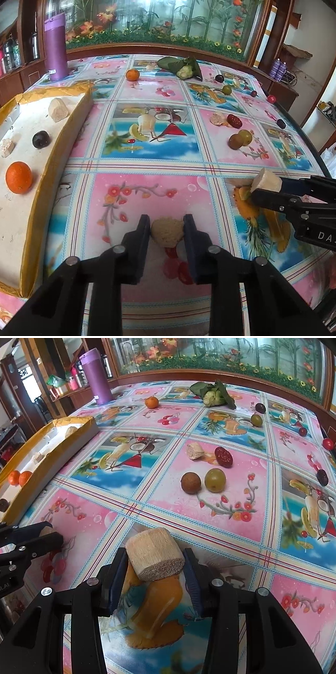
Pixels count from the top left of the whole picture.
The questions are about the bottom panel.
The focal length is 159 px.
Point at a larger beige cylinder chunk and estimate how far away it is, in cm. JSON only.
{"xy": [154, 555], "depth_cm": 10.0}
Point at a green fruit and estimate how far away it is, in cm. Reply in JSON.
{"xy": [215, 480], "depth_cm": 14.6}
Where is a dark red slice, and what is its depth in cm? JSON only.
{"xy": [223, 456], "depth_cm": 16.9}
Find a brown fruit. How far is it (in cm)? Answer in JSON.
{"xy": [190, 483], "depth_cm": 15.1}
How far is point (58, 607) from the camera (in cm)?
6.0
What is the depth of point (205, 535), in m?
0.136
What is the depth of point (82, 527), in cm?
16.5
